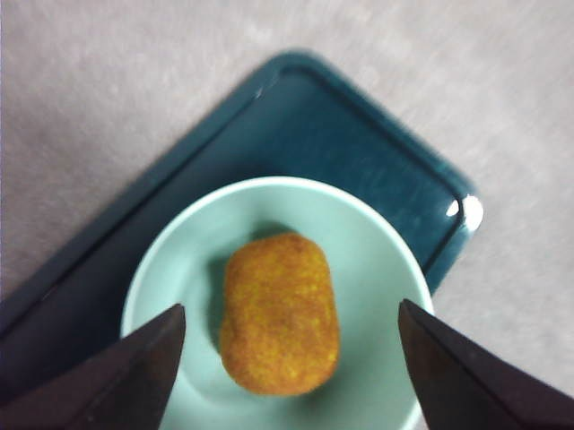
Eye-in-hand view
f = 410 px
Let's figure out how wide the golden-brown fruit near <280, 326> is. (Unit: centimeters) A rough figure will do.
I'd estimate 5cm.

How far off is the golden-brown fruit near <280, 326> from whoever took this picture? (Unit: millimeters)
168mm.

